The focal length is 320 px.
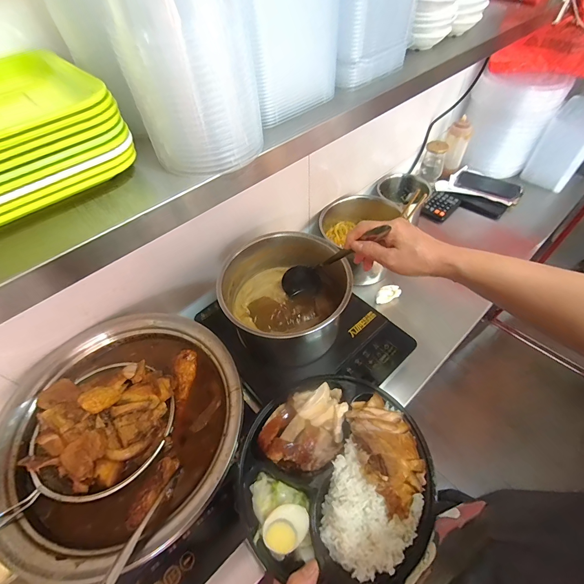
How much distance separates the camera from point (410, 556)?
0.968 feet

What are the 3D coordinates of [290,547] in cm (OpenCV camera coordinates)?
(-0.2, 25.2, 31.4)

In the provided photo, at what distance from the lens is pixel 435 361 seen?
1.431m

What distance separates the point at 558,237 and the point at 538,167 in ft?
1.093

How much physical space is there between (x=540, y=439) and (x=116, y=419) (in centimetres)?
158.6

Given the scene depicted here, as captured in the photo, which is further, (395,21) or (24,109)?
(395,21)

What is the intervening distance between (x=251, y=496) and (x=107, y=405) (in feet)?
0.751

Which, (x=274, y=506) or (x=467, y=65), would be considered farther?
(x=467, y=65)

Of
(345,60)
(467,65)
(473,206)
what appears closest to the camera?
(345,60)

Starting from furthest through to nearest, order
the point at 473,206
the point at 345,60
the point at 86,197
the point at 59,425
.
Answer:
the point at 473,206 > the point at 59,425 > the point at 345,60 > the point at 86,197

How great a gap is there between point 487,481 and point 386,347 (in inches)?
45.22

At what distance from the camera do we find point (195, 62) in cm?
22.0

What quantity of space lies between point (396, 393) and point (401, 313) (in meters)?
0.370

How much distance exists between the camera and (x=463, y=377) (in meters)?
1.504

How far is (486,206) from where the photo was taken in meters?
0.930

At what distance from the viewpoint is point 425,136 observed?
3.043ft

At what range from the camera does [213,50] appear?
220 mm

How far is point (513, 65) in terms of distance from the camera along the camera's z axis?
34.56 inches

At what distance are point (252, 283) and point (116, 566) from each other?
1.413 ft

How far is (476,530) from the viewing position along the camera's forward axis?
0.236 metres

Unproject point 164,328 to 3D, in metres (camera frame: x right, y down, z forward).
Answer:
(-0.199, 0.057, 0.497)

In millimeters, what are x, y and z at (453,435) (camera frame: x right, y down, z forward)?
(716, 635, 1410)

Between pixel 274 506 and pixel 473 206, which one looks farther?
pixel 473 206
